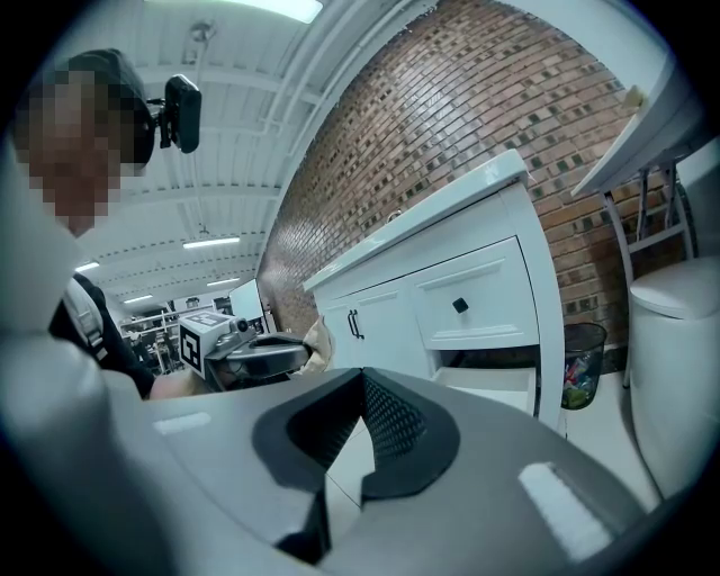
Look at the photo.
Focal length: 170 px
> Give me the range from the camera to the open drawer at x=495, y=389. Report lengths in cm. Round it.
33
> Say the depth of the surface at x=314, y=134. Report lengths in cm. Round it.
156
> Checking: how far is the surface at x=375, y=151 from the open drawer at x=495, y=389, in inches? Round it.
56
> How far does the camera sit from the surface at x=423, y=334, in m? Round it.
0.46
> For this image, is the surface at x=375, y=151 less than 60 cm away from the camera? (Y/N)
N
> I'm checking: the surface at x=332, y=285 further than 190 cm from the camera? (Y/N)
N
